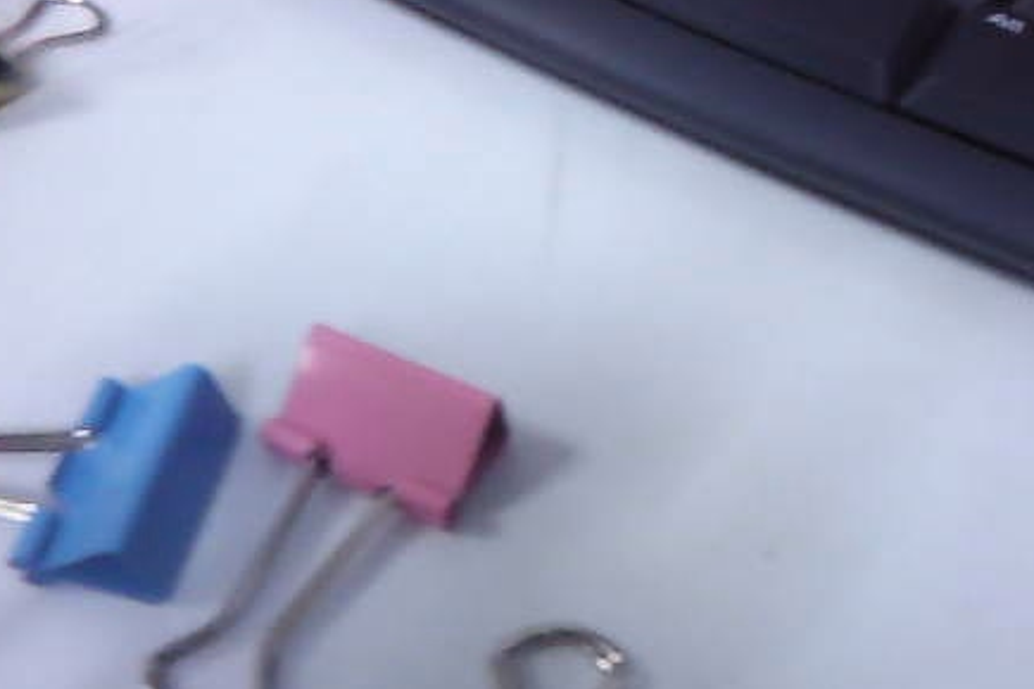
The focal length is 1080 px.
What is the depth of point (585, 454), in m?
0.137
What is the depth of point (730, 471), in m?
0.137
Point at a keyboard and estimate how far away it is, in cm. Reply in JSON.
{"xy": [997, 34], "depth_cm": 15.3}
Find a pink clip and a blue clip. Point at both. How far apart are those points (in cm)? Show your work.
Pink clip: pixel (383, 426), depth ≈ 12.8 cm
Blue clip: pixel (124, 476), depth ≈ 12.1 cm
Offset across the image ≈ 2.8 cm
Depth offset = 12.8 − 12.1 = 0.7 cm
Distance = √(offset across the image² + depth offset²) = √(2.8² + 0.7²) = 2.9 cm
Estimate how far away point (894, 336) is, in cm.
15.1
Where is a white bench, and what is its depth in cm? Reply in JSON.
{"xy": [854, 535], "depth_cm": 13.2}
